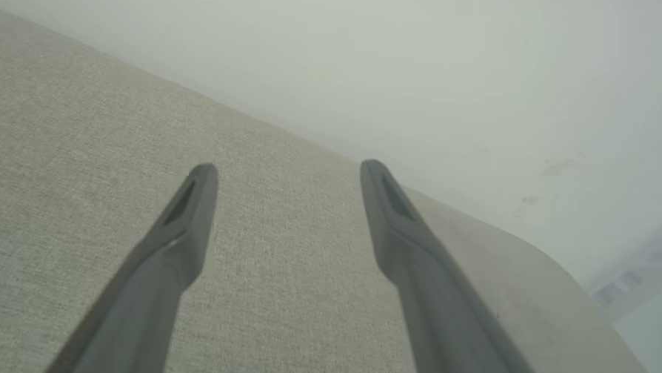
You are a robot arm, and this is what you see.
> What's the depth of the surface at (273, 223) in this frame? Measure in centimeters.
~31.8 centimeters
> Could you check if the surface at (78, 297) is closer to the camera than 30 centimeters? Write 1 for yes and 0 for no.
1
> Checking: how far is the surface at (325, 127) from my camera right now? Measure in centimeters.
~68.6 centimeters
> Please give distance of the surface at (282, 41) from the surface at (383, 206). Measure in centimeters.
~55.2 centimeters
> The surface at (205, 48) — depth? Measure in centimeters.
~56.3 centimeters
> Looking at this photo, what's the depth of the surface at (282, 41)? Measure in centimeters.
~57.4 centimeters
